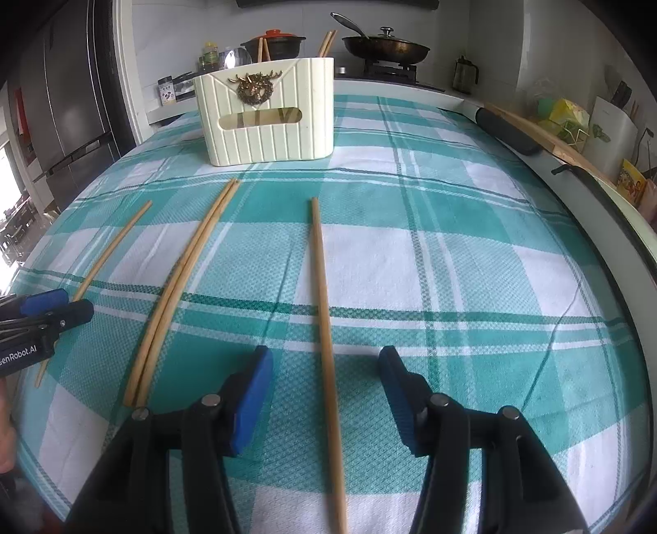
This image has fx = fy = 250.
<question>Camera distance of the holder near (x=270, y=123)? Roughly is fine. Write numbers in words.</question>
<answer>twenty-three centimetres</answer>
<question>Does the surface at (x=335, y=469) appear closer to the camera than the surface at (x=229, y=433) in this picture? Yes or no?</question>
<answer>no</answer>
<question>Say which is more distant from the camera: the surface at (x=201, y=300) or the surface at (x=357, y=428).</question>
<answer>the surface at (x=201, y=300)</answer>
